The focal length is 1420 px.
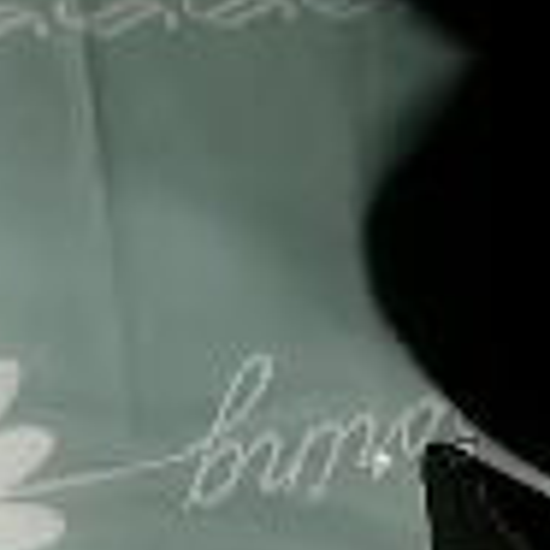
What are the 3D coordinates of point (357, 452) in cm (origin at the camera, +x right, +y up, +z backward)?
(2.3, -4.9, -39.2)

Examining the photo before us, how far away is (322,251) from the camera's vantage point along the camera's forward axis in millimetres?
386

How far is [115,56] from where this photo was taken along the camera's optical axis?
14.00 inches

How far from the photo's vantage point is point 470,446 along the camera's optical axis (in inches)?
16.12

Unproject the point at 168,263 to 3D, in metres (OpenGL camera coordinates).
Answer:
(-0.027, 0.003, -0.364)

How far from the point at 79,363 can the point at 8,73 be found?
7.4 centimetres

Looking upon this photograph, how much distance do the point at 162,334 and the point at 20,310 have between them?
0.128 feet

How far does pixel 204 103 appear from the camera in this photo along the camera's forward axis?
0.368 m

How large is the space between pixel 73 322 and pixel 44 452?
3.3 cm

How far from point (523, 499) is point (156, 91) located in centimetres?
26.5

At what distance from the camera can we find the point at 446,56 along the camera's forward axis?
405 millimetres

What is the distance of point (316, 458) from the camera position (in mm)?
386

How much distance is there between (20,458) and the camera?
0.345m

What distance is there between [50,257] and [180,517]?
0.250 ft

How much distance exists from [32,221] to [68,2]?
55mm

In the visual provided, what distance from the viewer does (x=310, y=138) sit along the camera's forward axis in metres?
0.384

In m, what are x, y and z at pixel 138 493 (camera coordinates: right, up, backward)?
(-0.035, -0.056, -0.360)

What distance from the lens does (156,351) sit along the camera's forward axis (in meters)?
0.362
